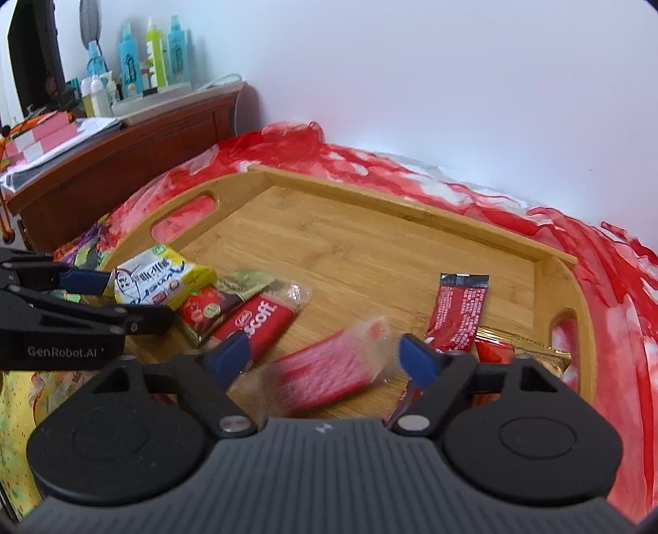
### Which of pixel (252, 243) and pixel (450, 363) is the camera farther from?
pixel (252, 243)

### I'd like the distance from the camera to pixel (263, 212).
0.307 m

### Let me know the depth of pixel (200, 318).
0.183 m

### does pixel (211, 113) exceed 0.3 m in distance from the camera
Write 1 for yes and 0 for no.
1

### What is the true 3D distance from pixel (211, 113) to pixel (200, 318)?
0.489 m

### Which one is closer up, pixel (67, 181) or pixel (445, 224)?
pixel (445, 224)

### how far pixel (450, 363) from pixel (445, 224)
0.206 m

